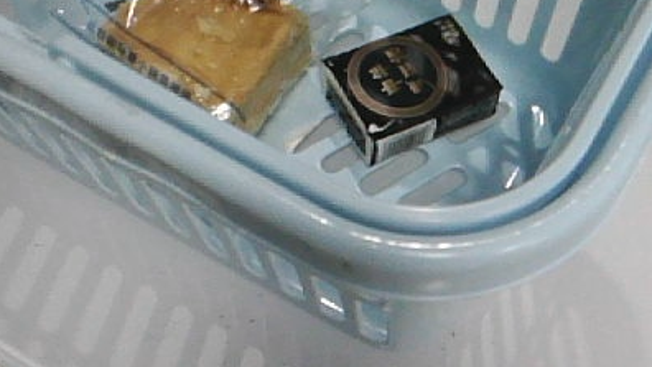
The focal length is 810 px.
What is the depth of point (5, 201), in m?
0.389
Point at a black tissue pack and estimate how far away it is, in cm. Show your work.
Pixel: (412, 88)
Edges: (340, 114), (483, 61)
Size in the image = √((483 - 340)² + (114 - 61)²) = 153 px
True size ≈ 7.8 cm
Depth = focal length × true size / size in the image = 810 × 7.8 / 153 = 41.3 cm
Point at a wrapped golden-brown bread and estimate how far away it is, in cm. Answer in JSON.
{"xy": [209, 30], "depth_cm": 37.6}
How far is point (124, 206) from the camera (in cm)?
39.0
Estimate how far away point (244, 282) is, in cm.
37.7
